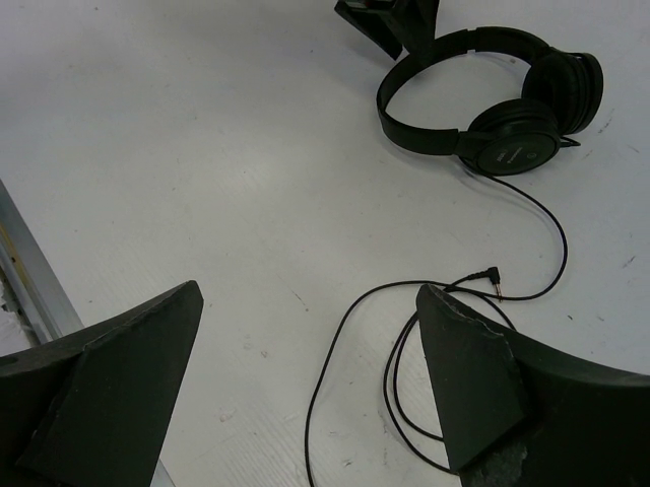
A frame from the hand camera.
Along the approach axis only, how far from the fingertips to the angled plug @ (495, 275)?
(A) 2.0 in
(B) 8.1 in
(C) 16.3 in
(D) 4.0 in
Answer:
D
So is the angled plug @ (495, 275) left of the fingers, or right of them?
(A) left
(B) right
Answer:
B
